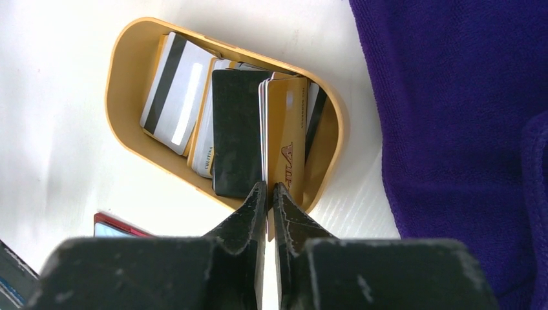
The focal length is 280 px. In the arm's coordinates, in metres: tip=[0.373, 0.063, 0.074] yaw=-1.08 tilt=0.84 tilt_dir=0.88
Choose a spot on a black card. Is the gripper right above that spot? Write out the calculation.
Black card: at (236, 174)
Where the gripper would land: (300, 169)
Gap right in the image ≈ -0.030 m
Gap up in the image ≈ 0.001 m
Image right, in the arm's axes = (cos(yaw), sin(yaw)) = (cos(-1.08), sin(-1.08)) = (0.471, -0.882)
Image up, in the arm's axes = (-sin(yaw), cos(yaw)) = (0.882, 0.471)
Move = gap right · image right + gap up · image up = -0.030 · (0.471, -0.882) + 0.001 · (0.882, 0.471) = (-0.013, 0.027) m
Target = tip + move = (0.373, 0.063) + (-0.013, 0.027) = (0.360, 0.090) m
Length of the move = √((-0.013)² + 0.027²) = 0.030 m
Lined up (within 0.02 m)? 0.030 ≥ 0.02, so no
